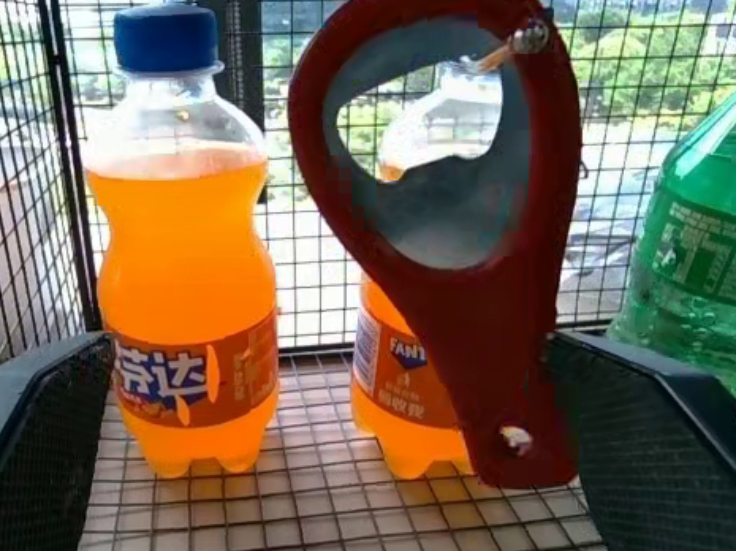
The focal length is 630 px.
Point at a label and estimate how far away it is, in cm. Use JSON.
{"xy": [716, 255], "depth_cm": 21.0}
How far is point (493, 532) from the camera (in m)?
0.25
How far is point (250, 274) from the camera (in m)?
0.23
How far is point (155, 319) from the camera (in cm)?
23.3
